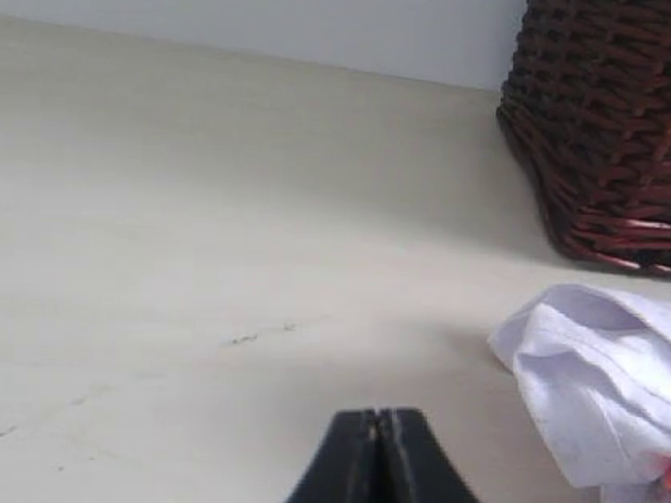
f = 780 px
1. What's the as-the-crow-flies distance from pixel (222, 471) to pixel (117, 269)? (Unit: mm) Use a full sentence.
The estimated distance from pixel (117, 269) to pixel (222, 471) is 143 millimetres.
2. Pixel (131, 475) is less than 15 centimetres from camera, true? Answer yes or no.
No.
